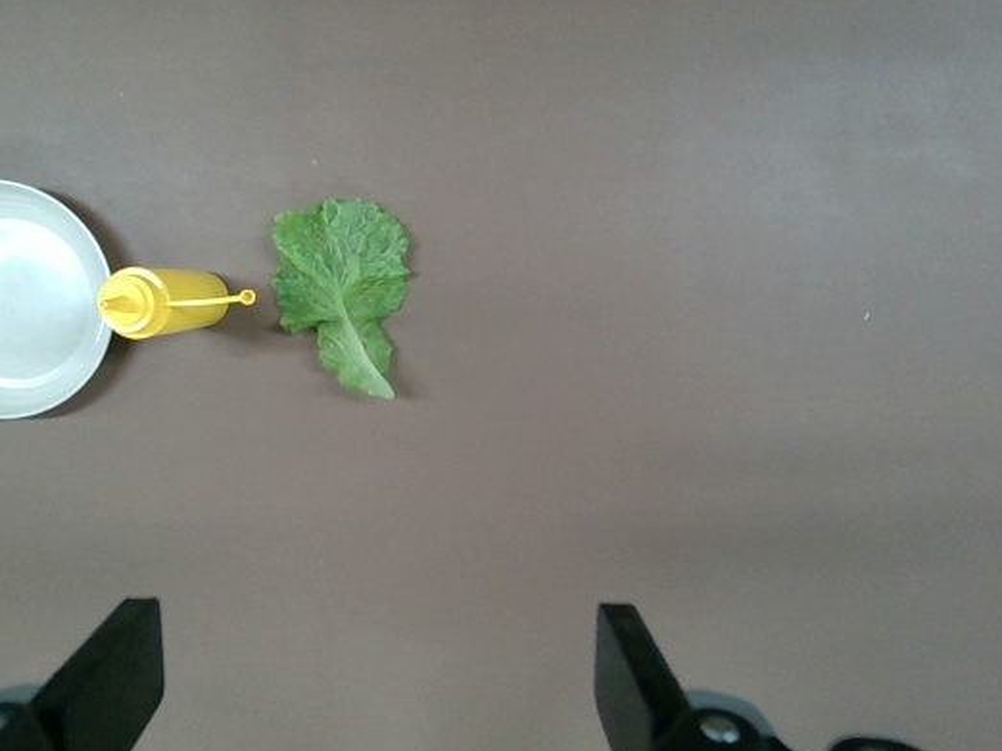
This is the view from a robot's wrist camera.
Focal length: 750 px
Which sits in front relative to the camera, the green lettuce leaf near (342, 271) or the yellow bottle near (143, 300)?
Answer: The yellow bottle
